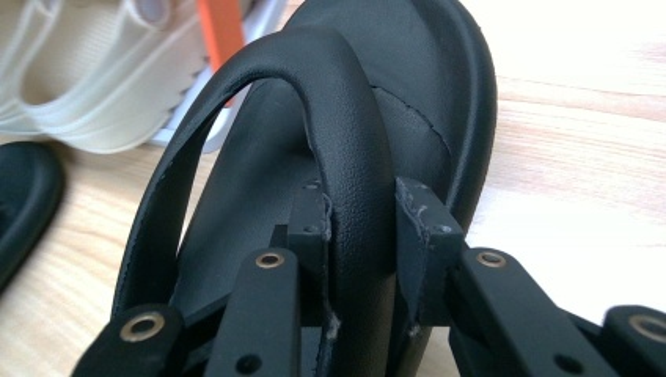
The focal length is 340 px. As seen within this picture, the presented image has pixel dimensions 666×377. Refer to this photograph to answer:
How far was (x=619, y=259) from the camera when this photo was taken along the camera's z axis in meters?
0.152

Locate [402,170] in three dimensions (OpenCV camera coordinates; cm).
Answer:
(2.9, -0.7, 13.9)

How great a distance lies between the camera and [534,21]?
0.669ft

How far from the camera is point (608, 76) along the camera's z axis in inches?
7.13

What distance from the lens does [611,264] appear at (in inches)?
6.01

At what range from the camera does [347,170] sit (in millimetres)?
92

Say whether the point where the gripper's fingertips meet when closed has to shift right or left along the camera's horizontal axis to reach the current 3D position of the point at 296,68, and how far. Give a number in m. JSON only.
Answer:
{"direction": "left", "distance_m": 0.020}

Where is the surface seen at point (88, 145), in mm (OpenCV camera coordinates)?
(-158, -28, 220)

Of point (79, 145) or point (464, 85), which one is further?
point (79, 145)

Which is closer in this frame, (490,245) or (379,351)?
(379,351)

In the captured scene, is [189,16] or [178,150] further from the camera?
[189,16]

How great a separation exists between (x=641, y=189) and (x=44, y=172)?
14.54 inches

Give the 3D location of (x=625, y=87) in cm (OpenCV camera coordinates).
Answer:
(15.3, -5.3, 17.7)

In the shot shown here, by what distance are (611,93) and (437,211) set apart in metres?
0.164

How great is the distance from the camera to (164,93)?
0.228 meters

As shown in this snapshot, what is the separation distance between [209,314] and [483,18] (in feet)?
0.756

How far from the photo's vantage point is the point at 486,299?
60 mm

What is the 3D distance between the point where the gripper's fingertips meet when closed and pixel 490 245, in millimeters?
92

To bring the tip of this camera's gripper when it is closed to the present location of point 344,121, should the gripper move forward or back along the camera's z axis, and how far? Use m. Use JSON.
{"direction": "back", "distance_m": 0.018}

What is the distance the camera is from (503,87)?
0.194m

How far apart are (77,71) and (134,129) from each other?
0.208 feet

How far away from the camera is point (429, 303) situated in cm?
7.8

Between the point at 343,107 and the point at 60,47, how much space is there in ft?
0.794

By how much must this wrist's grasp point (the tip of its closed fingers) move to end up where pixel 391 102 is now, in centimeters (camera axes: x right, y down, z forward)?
(1.8, -4.5, 4.2)

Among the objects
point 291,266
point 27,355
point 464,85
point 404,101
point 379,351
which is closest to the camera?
point 291,266

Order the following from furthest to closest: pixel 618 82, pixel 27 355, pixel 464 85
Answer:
pixel 27 355, pixel 618 82, pixel 464 85

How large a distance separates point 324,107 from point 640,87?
0.594 ft
